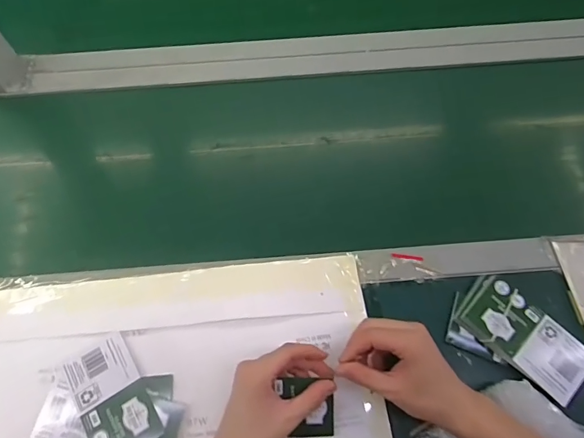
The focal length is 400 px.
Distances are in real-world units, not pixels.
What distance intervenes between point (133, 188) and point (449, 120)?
50.57 inches

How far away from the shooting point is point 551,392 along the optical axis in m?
0.449

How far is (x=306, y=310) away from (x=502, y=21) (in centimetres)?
102.8

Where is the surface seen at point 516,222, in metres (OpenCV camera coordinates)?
(1.051, 0.012, 1.960)

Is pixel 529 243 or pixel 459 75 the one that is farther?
pixel 459 75

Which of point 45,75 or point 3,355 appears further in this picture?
point 45,75

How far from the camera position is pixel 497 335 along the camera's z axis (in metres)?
0.467

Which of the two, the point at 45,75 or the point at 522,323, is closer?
the point at 522,323

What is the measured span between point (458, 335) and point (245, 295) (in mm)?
253

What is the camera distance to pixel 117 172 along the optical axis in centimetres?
96.6

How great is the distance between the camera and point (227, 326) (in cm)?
48.1

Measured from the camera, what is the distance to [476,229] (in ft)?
6.741

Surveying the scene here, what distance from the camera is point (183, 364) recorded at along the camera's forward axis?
46.1cm

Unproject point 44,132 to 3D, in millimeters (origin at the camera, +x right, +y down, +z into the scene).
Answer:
(-557, -195, 872)

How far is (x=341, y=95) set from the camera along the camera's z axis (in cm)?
170.7

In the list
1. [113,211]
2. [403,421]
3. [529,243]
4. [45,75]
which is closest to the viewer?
[403,421]

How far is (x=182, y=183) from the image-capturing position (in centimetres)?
112.8

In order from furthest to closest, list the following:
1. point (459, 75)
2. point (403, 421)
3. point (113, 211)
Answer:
point (459, 75)
point (113, 211)
point (403, 421)

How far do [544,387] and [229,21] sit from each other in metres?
0.712

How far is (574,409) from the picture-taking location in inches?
17.28

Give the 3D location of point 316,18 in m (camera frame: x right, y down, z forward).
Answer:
(0.041, -0.349, 0.689)

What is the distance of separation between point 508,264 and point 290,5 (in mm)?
533

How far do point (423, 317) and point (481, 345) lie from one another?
6.7cm
